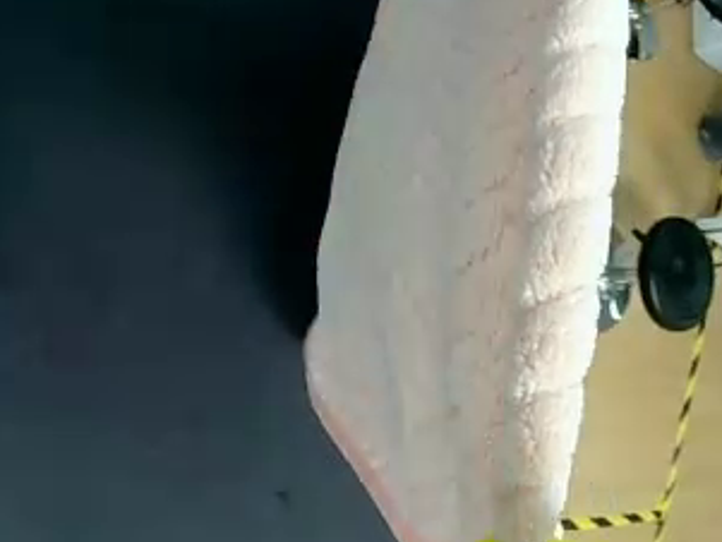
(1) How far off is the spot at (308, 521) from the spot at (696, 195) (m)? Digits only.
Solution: 1.775
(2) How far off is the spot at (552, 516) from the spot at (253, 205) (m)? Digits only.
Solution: 0.375
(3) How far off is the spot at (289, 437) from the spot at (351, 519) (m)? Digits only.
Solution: 0.099
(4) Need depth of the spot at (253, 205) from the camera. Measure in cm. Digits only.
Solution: 42.3
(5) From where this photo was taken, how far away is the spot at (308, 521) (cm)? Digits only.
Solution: 41.9
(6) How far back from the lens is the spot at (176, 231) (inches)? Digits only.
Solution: 15.9
